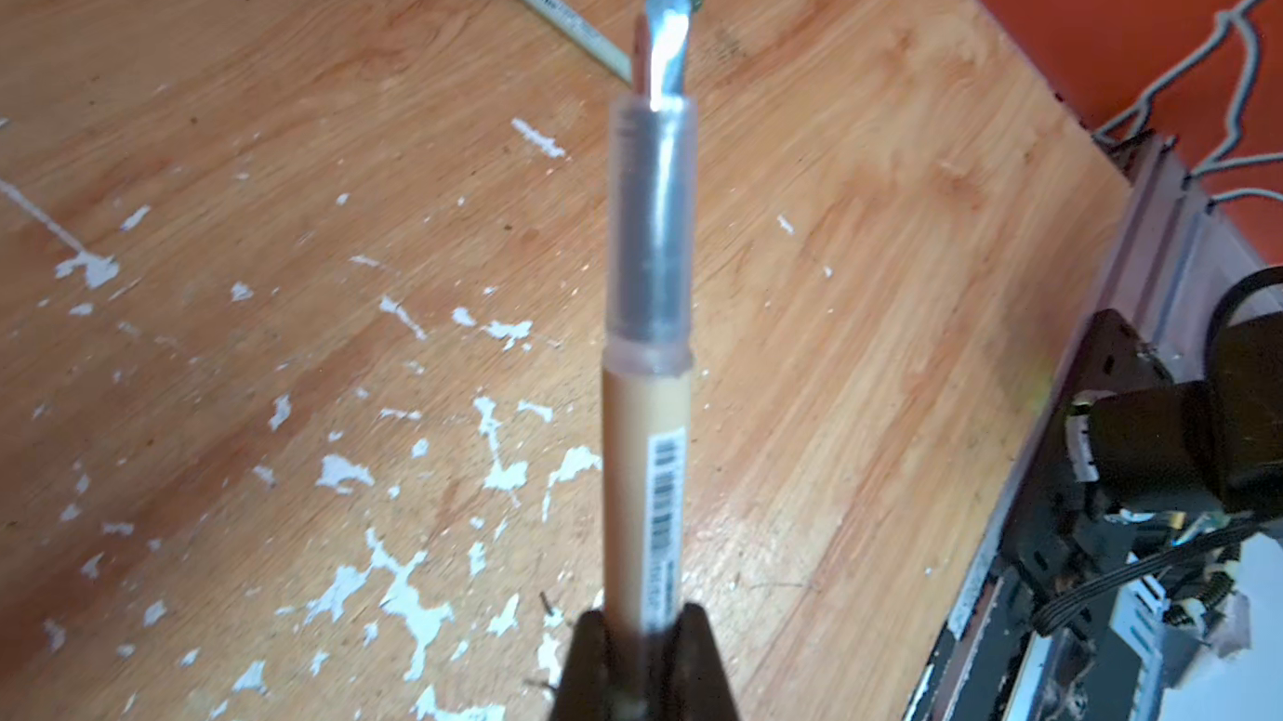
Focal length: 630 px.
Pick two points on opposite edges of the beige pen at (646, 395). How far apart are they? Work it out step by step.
True span ≈ 1.1 cm
Opposite edges: (603, 394), (689, 397)
Span in the image = √((689 − 603)² + (397 − 394)²) = 86 px
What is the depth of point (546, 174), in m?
0.297
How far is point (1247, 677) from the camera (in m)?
0.368
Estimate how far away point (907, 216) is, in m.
0.383
